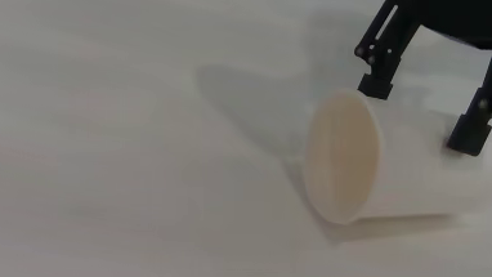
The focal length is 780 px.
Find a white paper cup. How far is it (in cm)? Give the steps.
Pixel: (379, 161)
Edge pixels: (396, 215), (404, 108)
Span in pixels = sqrt((404 - 396)^2 + (215 - 108)^2) = 107 px
Actual span: about 5.6 cm
Depth = focal length * actual span / span in pixels = 780 * 5.6 / 107 = 40.8 cm
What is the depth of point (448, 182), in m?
0.415
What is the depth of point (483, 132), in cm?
40.2
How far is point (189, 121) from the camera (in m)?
0.501
